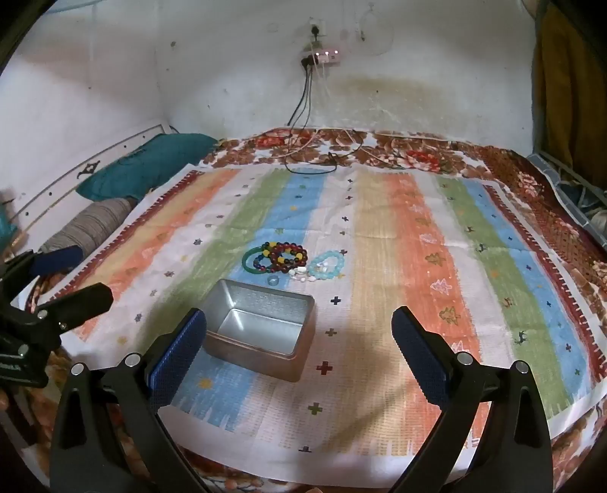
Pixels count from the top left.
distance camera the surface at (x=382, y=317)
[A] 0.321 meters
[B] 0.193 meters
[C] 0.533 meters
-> [A] 0.321 meters
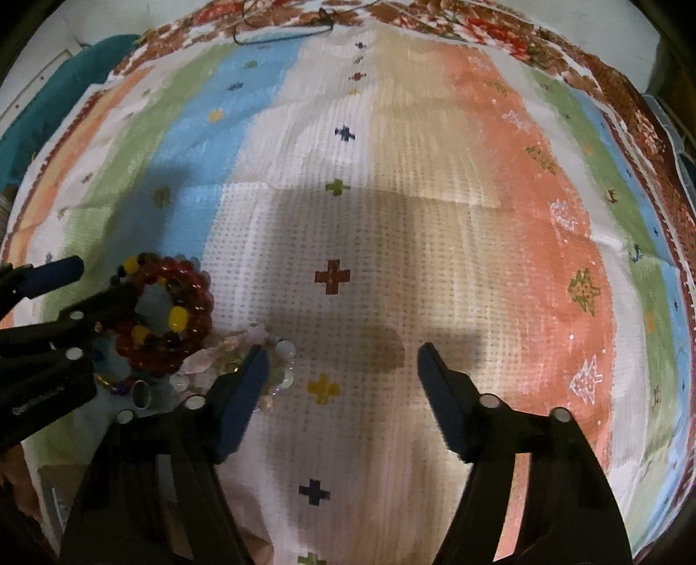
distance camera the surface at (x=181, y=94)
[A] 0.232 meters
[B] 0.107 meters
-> [A] 0.232 meters
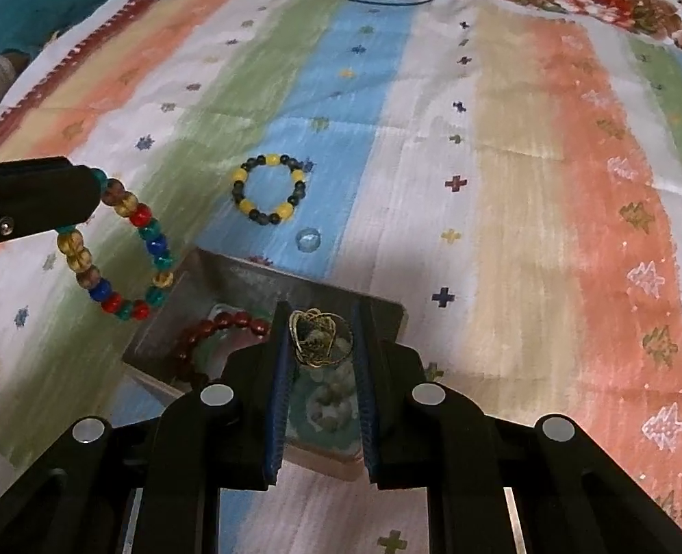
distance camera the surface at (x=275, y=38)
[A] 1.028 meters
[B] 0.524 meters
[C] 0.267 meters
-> [B] 0.524 meters
